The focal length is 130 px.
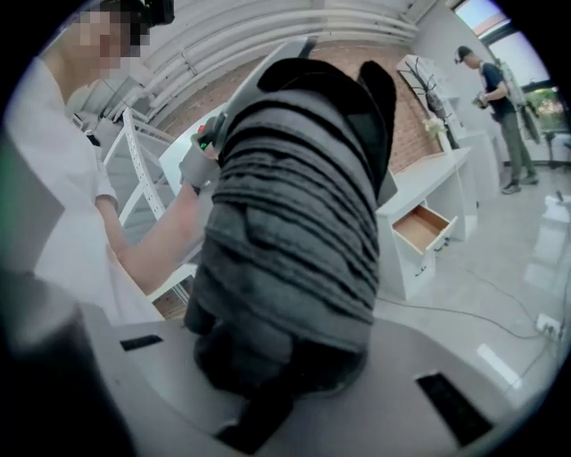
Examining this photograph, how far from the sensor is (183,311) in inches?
44.06
